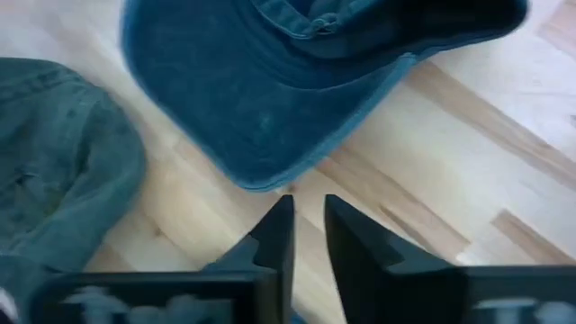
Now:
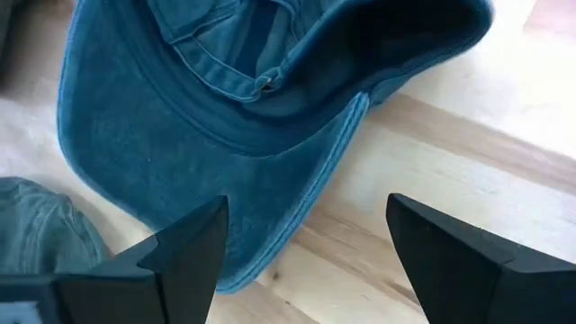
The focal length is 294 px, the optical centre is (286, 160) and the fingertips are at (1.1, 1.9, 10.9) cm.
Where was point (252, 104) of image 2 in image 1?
[301, 41]
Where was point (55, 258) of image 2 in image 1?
[89, 144]
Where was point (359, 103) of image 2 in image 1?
[407, 61]
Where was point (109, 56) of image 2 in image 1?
out of view
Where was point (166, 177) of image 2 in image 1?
[210, 91]
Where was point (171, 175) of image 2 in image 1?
[215, 90]
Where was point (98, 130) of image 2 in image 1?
[156, 37]
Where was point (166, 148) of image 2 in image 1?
[215, 64]
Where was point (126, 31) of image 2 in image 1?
out of view
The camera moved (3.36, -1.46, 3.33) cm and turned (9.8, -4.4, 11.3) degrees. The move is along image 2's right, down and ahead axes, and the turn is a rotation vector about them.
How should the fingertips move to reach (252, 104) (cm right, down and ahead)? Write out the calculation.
In image 1: (301, 41)
Lens distortion: small
Without the rotation = (301, 41) rotated by (-9.8, 4.4, -11.3) degrees = (305, 93)
Shift in x = 305 − 252 = 53 px
Pixels from centre = 305 − 286 = 19 px
Depth = (focal length × move right − pixels from centre × move ahead) ÷ shift = (294 × 3.36 − 19 × 3.33) ÷ 53 = (987.84 − 63.27) ÷ 53 = 924.57 ÷ 53 = 17.4 cm
Right of the camera = (x − centre x) × depth ÷ focal length = (252 − 286) × 17.4 ÷ 294 = -2.0 cm
Down from the camera = (y − centre y) × depth ÷ focal length = (104 − 160) × 17.4 ÷ 294 = -3.3 cm
Offset = (right, down, depth) − fingertips = (-2.0, -3.3, 17.4) − (1.1, 1.9, 10.9) = (-3.1, -5.2, 6.5) cm
Between the fingers? no
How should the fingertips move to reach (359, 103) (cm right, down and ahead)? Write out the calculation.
In image 1: (407, 61)
Lens distortion: small
Without the rotation = (407, 61) rotated by (-9.8, 4.4, -11.3) degrees = (411, 89)
Shift in x = 411 − 359 = 52 px
Pixels from centre = 411 − 286 = 125 px
Depth = (focal length × move right − pixels from centre × move ahead) ÷ shift = (294 × 3.36 − 125 × 3.33) ÷ 52 = (987.84 − 416.25) ÷ 52 = 571.59 ÷ 52 = 11.0 cm
Right of the camera = (x − centre x) × depth ÷ focal length = (359 − 286) × 11.0 ÷ 294 = 2.7 cm
Down from the camera = (y − centre y) × depth ÷ focal length = (103 − 160) × 11.0 ÷ 294 = -2.1 cm
Offset = (right, down, depth) − fingertips = (2.7, -2.1, 11.0) − (1.1, 1.9, 10.9) = (1.6, -4.0, 0.1) cm
Between the fingers? no
